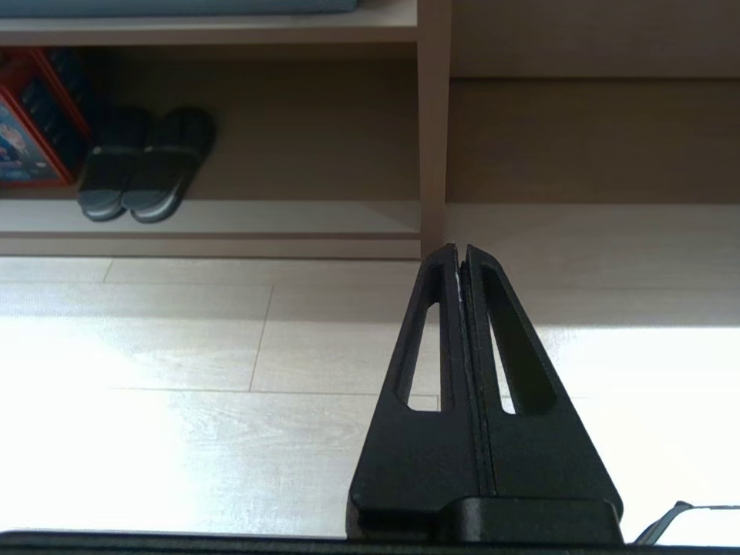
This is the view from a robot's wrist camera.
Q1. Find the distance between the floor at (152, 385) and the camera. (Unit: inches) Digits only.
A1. 31.7

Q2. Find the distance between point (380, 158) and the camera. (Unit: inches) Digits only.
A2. 36.6

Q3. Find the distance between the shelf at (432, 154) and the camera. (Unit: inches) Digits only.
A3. 26.9

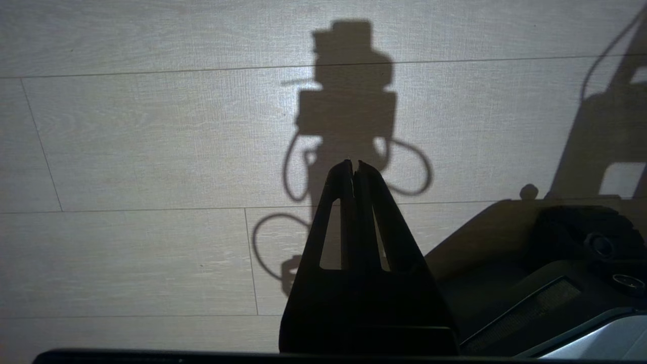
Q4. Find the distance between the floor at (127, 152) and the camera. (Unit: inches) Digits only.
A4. 18.5

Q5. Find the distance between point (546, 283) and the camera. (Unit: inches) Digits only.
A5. 12.3

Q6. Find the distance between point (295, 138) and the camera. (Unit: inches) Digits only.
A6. 18.0

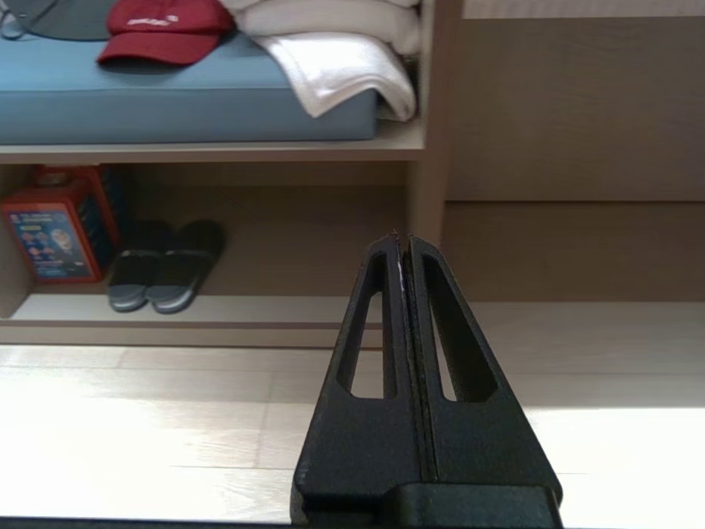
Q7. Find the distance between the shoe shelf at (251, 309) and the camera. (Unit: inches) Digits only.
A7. 37.9

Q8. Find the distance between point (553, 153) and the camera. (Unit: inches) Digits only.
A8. 47.2

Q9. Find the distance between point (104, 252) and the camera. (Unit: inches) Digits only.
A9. 41.5

